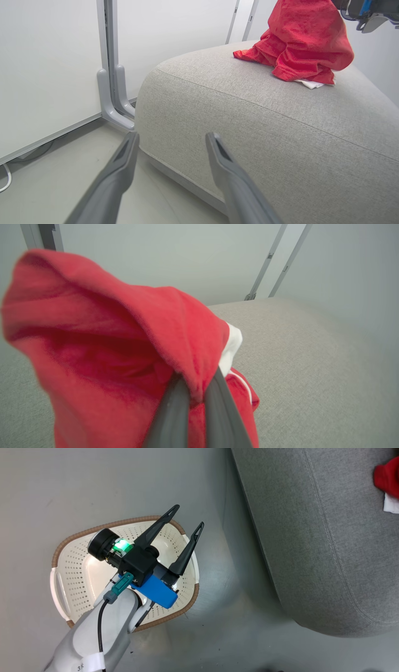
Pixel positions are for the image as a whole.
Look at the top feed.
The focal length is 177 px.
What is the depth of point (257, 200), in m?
0.058
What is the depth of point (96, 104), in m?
0.648
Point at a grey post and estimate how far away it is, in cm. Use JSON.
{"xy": [111, 54], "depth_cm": 62.1}
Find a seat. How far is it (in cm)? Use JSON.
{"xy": [272, 144], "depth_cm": 27.7}
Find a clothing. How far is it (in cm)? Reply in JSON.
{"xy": [305, 47], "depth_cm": 30.8}
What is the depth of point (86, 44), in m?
0.522
